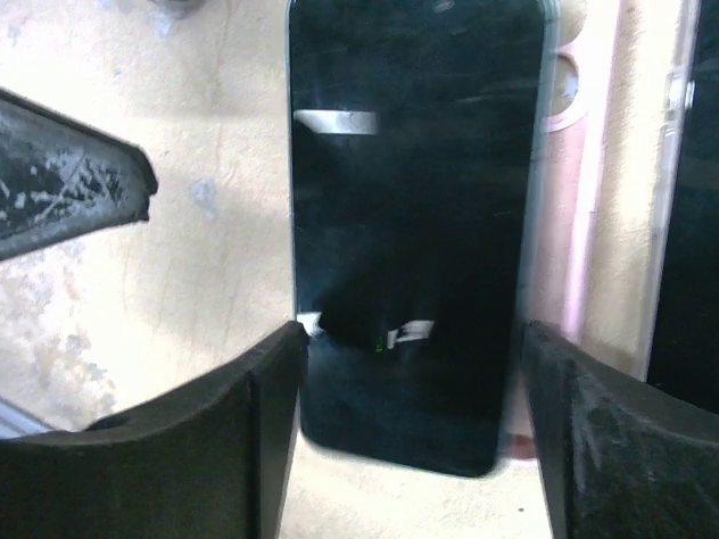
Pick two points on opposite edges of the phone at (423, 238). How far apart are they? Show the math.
Real span ≈ 6.6 cm
Opposite edges: (294, 238), (522, 238)
Span in pixels = 522 − 294 = 228 px
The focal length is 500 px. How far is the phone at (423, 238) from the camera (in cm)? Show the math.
Depth = focal length × real span ÷ span in pixels = 500 × 6.6 ÷ 228 = 14.5 cm
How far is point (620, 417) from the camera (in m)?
0.078
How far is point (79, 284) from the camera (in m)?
0.269
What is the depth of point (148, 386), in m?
0.266
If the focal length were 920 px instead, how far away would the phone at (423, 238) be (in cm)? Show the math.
Depth = focal length × real span ÷ span in pixels = 920 × 6.6 ÷ 228 = 26.6 cm
